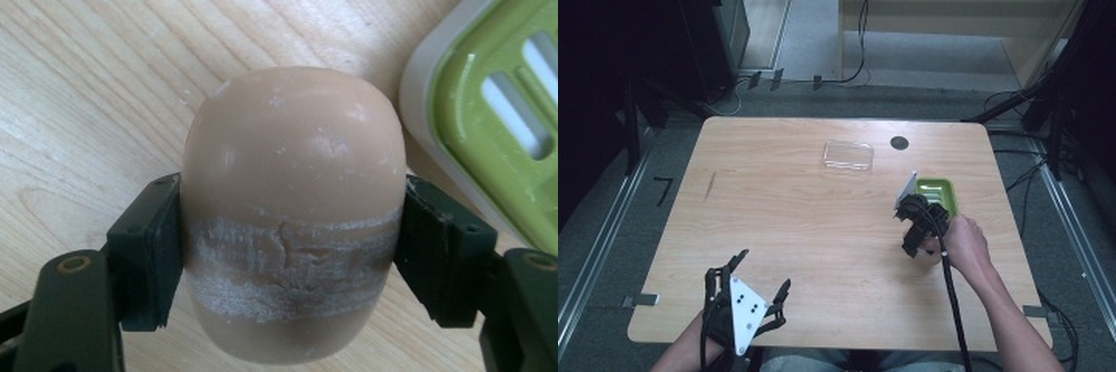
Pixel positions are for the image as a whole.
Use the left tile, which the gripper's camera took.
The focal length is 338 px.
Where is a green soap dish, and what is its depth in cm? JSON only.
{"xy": [529, 117], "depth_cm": 12.4}
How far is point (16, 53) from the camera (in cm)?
11.1
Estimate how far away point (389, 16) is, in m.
0.11
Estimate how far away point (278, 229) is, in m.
0.07
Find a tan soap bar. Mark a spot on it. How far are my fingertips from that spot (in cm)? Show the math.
Where the fingertips would meet: at (294, 204), depth ~ 11.2 cm
Tan soap bar: at (293, 210), depth ~ 6.8 cm
Forward = object depth - fingertip depth = 6.8 - 11.2 = -4.4 cm
Right of the fingertips ~ -0.4 cm
Down from the fingertips ~ -0.2 cm
Distance = sqrt(forward**2 + right**2 + down**2) = sqrt((-4.4)**2 + (-0.4)**2 + (-0.2)**2) = 4.4 cm
